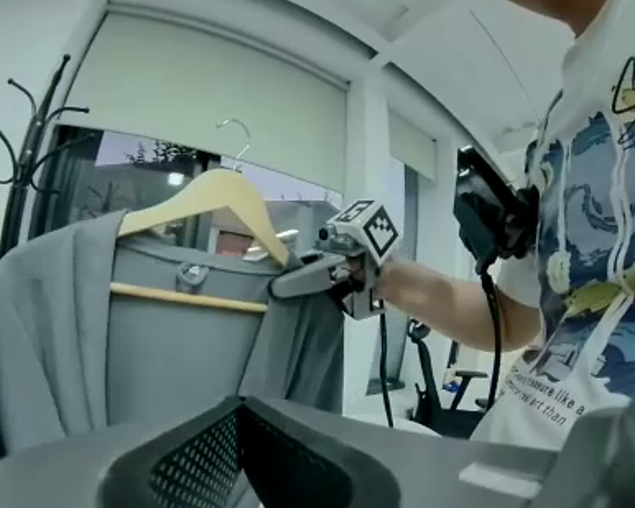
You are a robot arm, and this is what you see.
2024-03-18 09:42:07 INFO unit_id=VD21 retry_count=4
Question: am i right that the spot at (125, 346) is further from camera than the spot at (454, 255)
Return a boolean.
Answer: false

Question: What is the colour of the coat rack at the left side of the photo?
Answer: Black

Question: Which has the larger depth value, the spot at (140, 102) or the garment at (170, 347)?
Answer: spot at (140, 102)

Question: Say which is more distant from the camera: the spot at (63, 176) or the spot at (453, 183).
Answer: spot at (453, 183)

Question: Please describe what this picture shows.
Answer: A person in a printed white top uses a hand-held gripper with a patterned marker cube to handle a grey garment on a wooden hanger in a room with large windows.

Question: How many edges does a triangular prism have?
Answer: Nine edges

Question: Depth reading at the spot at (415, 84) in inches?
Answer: 67.4

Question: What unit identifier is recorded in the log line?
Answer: The unit identifier recorded in the log line is VD21.

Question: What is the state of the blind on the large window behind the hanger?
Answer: Partly lowered

